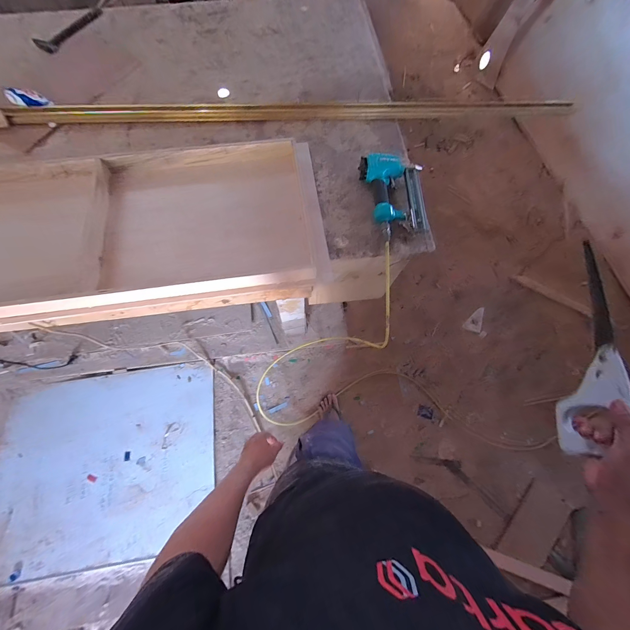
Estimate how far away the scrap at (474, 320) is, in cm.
153.7
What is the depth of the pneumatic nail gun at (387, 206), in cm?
71.5
